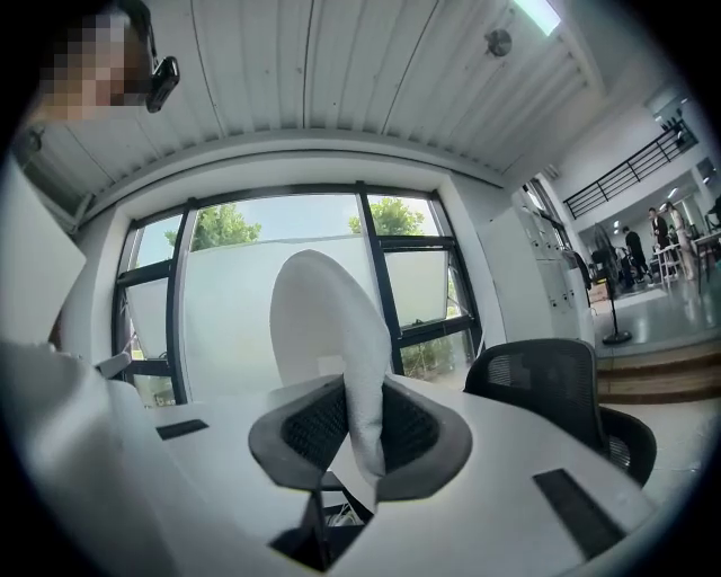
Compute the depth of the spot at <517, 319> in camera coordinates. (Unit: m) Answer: 1.037 m
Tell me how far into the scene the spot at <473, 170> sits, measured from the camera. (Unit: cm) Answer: 153.5 cm
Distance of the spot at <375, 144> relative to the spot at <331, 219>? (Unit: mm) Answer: 773 mm
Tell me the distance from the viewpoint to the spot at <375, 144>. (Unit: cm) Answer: 121.9 cm
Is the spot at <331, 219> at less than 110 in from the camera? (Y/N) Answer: Y
